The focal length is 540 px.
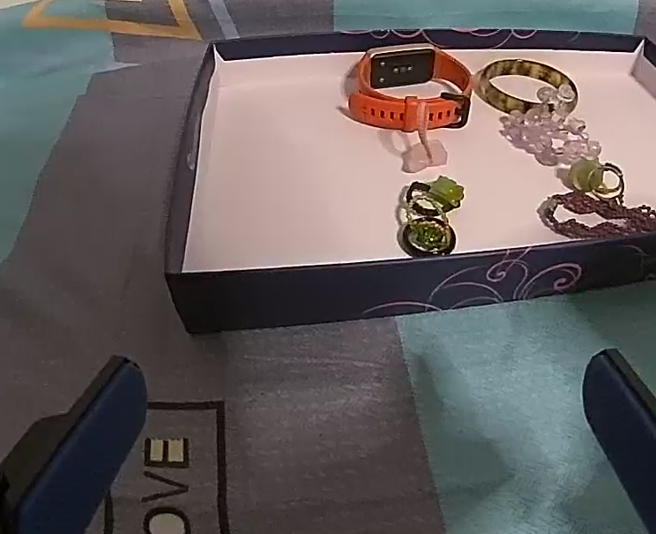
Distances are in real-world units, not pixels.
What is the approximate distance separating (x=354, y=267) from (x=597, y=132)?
7.63 inches

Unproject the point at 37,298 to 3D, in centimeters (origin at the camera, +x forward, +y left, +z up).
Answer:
(20.4, 12.2, -1.6)

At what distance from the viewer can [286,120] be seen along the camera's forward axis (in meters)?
0.285

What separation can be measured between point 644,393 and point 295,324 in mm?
130

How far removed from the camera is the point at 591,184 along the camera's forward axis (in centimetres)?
23.8

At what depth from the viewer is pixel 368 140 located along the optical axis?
27.1 centimetres

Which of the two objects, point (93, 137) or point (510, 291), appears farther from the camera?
point (93, 137)

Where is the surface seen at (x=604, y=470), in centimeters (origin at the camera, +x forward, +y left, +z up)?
(15.2, -8.8, -6.9)

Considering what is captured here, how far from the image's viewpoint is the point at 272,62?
0.307m

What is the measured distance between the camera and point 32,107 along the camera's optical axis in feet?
1.017

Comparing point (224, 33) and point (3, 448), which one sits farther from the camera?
point (224, 33)

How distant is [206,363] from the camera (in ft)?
0.612

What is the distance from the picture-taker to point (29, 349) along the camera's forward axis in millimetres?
187

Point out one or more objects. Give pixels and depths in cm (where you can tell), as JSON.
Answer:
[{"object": "dark blue tray", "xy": [449, 293], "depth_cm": 19.1}, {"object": "dark purple bead bracelet", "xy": [612, 218]}, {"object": "clear bead bracelet", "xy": [550, 139]}, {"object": "orange watch", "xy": [409, 90]}, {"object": "green-brown bangle", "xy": [524, 81]}]

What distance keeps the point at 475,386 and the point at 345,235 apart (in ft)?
0.276

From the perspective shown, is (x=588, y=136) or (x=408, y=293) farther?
(x=588, y=136)

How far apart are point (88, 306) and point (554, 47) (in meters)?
0.312

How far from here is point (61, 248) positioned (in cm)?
22.4
